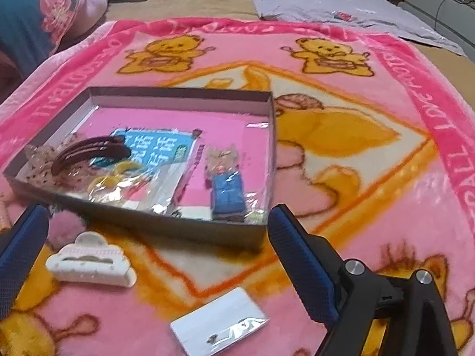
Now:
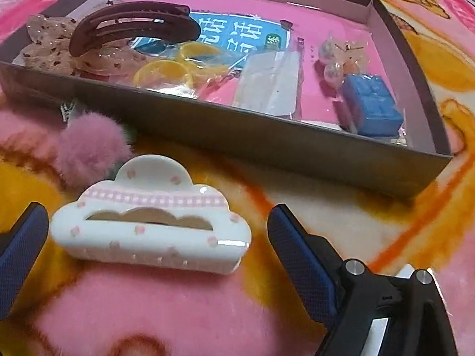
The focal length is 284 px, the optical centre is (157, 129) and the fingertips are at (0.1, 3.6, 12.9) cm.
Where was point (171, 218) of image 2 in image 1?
[98, 259]
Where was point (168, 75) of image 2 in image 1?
[106, 186]
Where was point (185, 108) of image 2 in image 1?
[109, 210]
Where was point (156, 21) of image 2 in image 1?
[102, 148]
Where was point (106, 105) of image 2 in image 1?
[71, 206]
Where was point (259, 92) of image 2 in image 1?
[155, 194]
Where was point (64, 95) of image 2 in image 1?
[50, 199]
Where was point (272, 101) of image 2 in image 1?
[159, 200]
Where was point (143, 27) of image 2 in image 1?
[94, 153]
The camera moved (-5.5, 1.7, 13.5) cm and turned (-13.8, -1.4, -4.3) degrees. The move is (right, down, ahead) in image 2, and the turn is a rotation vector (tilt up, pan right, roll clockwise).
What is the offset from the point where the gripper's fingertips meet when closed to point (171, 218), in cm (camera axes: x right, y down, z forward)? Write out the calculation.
Same point in image 1: (98, 259)
Lens distortion: too large to triangulate
Depth by eye ≈ 10.2 cm
Right of the camera = (x - centre x) × depth / focal length = (171 - 157) × 10.2 / 284 = 0.5 cm
Down from the camera = (y - centre y) × depth / focal length = (218 - 129) × 10.2 / 284 = 3.2 cm
Offset = (right, down, depth) - fingertips = (0.5, 3.2, 10.2) - (0.1, 3.6, 12.9) = (0.4, -0.4, -2.7) cm
Between the fingers? maybe
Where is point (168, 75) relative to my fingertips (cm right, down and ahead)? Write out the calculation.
Same point in image 1: (106, 186)
Lens distortion: small
Without the rotation = (106, 186) rotated by (13.8, 1.4, 4.3) degrees = (112, 113)
Disparity in x = 112 - 168 = -56 px
Pixels from centre = 112 - 157 = -45 px
Depth = (focal length × move right - pixels from centre × move ahead) / disparity = (284 × (-5.5) - (-45) × 13.5) / (-56) = (-1562 - (-607.5)) / (-56) = -954.5 / (-56) = 17.0 cm
Right of the camera = (x - centre x) × depth / focal length = (168 - 157) × 17.0 / 284 = 0.7 cm
Down from the camera = (y - centre y) × depth / focal length = (75 - 129) × 17.0 / 284 = -3.2 cm
Offset = (right, down, depth) - fingertips = (0.7, -3.2, 17.0) - (0.1, 3.6, 12.9) = (0.6, -6.8, 4.1) cm
Between the fingers? no
